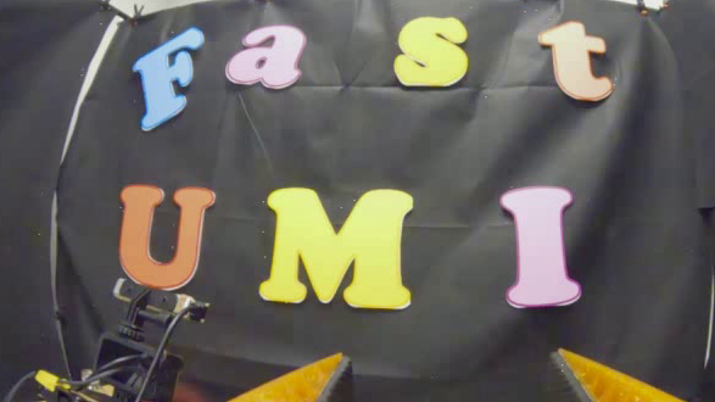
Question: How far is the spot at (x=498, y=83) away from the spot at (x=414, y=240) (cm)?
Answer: approx. 48.8 cm

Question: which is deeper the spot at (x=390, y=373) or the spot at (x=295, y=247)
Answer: the spot at (x=295, y=247)

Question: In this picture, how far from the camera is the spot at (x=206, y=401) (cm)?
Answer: approx. 57.0 cm

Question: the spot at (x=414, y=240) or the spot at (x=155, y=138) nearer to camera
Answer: the spot at (x=414, y=240)

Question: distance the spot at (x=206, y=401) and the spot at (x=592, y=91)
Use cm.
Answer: approx. 114.9 cm

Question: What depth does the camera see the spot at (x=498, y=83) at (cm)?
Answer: approx. 88.9 cm

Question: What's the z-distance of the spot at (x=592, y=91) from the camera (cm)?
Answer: approx. 82.0 cm

